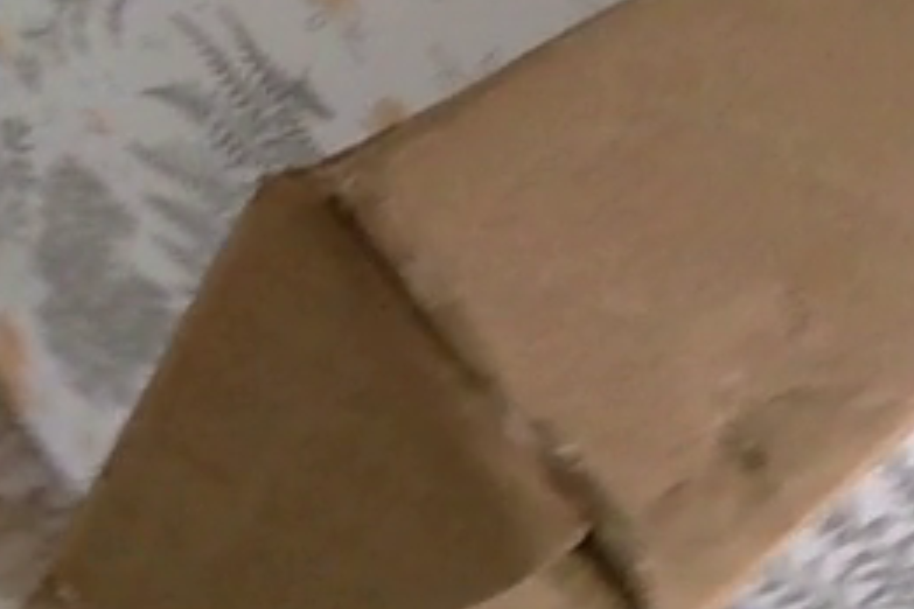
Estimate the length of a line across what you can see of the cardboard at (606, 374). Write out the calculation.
Physical size ≈ 5.2 cm
Edges: (459, 95), (725, 599)
Apparent size = √((725 - 459)² + (599 - 95)²) = 570 px
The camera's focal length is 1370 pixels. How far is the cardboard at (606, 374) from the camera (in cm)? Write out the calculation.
Depth = focal length × physical size / apparent size = 1370 × 5.2 / 570 = 12.5 cm
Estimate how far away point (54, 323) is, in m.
0.623
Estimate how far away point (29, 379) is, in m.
0.683
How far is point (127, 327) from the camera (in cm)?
56.4
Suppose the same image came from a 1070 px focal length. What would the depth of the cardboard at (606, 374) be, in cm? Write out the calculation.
Depth = focal length × physical size / apparent size = 1070 × 5.2 / 570 = 9.8 cm
